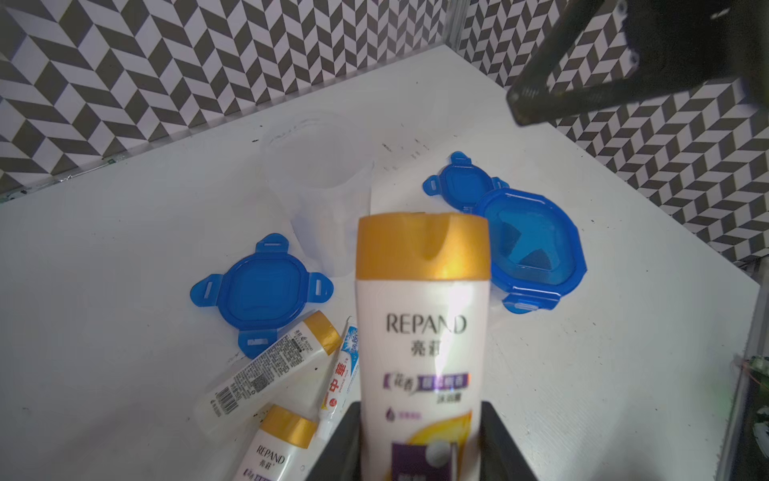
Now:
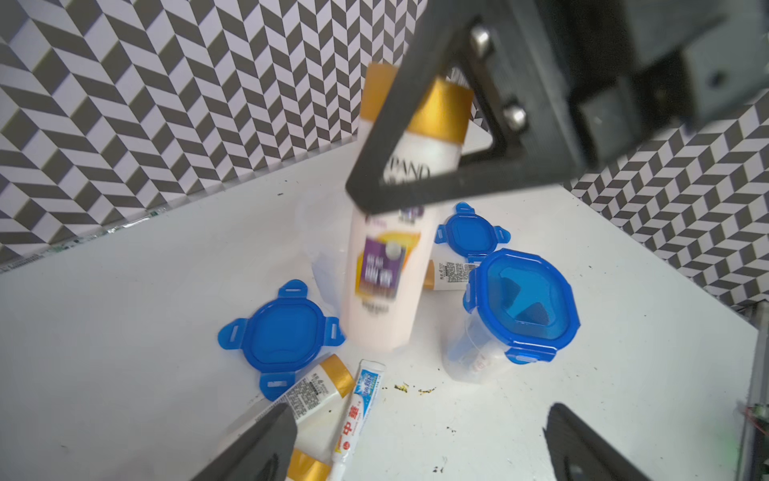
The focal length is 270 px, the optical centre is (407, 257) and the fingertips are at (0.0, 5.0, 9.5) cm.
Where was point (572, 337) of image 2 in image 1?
[577, 283]
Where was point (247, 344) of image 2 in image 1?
[223, 301]
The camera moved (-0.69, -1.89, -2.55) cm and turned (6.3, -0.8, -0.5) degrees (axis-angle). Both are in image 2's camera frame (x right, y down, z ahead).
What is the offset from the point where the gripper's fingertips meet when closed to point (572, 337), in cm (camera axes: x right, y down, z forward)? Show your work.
Same point in image 1: (577, 283)
Lens distortion: small, but non-square pixels can throw off triangulation
Estimated depth ~ 19.7 cm
Right of the camera ~ 11.9 cm
Down from the camera ~ 5.4 cm
From the fingertips = (right, down, depth) - fingertips = (11.9, 5.4, 19.7) - (0.0, 5.0, 9.5) = (11.9, 0.4, 10.2) cm
Would closing now pinch that exact spot? no
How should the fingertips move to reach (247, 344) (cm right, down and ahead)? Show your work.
Same point in image 1: (223, 301)
Lens distortion: small
Corrected for the turn = (223, 301) rotated by (-6.3, 0.8, 0.5) degrees = (224, 330)
Parallax in x = 224 - 247 = -23 px
Pixels from centre = 224 - 407 = -183 px
Depth = (focal length * move right - pixels from centre * move ahead) / parallax = (270 * (-0.69) - (-183) * (-2.55)) / (-23) = (-186.3 - 466.65) / (-23) = -652.95 / (-23) = 28.4 cm
Right of the camera ~ -17.0 cm
Down from the camera ~ 8.6 cm
From the fingertips = (right, down, depth) - fingertips = (-17.0, 8.6, 28.4) - (0.0, 5.0, 9.5) = (-17.0, 3.6, 18.9) cm
Would closing now pinch that exact spot? no
